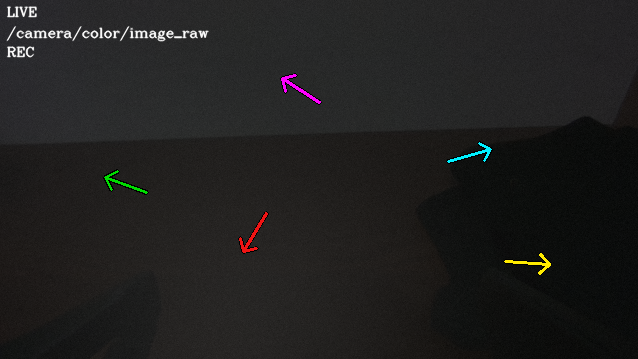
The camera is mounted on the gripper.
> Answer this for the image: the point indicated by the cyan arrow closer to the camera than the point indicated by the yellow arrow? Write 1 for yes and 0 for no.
0
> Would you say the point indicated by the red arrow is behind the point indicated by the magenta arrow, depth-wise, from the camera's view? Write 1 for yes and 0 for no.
0
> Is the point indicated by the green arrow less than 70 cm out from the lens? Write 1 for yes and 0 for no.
1
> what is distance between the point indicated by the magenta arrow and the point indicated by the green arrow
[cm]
32.9 cm
